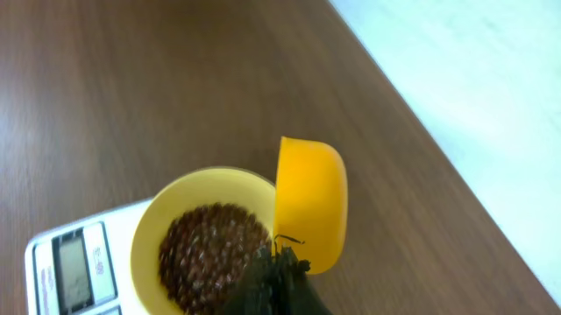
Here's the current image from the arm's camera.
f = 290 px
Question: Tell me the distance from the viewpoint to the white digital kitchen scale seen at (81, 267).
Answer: 231 millimetres.

